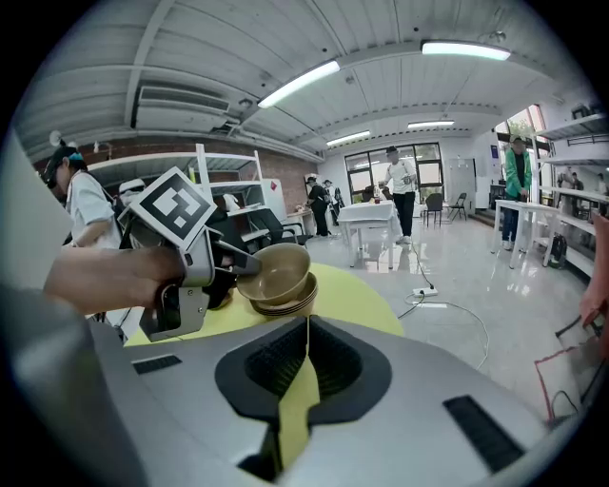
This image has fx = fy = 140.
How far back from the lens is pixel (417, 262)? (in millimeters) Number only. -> 1703
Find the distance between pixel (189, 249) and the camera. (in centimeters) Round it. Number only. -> 11
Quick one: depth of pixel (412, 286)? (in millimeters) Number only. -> 1291
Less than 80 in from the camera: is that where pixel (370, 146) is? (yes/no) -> No
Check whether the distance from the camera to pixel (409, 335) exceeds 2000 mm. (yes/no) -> No
